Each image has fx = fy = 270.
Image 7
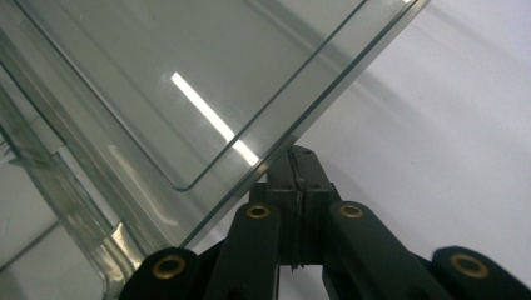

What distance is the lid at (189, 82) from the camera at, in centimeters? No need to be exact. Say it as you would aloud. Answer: thirteen centimetres
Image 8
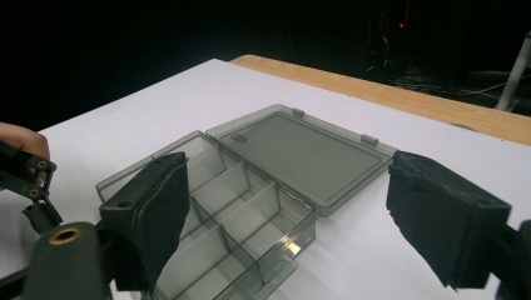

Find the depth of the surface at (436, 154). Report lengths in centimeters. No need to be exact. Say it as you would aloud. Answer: thirty-one centimetres
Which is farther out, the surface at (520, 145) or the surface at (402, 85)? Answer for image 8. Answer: the surface at (402, 85)
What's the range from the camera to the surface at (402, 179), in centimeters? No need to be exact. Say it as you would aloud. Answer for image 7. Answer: eleven centimetres
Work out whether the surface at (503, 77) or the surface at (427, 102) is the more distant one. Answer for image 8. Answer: the surface at (503, 77)
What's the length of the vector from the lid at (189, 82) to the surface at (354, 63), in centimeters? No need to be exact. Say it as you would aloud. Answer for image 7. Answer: eight centimetres
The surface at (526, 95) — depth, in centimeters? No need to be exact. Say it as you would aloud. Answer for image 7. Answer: twelve centimetres
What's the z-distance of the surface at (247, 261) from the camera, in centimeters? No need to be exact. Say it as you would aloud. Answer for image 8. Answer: twenty-one centimetres
